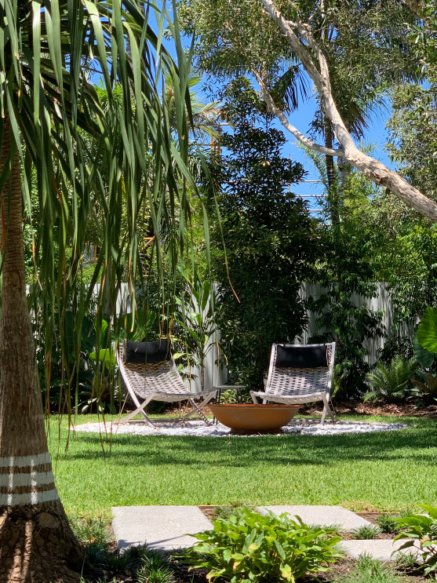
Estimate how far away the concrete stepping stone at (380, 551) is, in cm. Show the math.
Opposite edges: (339, 548), (422, 552)
Physical span ≈ 34.6 cm
Apparent span = √((422 − 339)² + (552 − 548)²) = 83 px
Focal length ≈ 770 px
Distance from the camera = focal length × physical span / apparent span = 770 × 34.6 / 83 = 321.0 cm
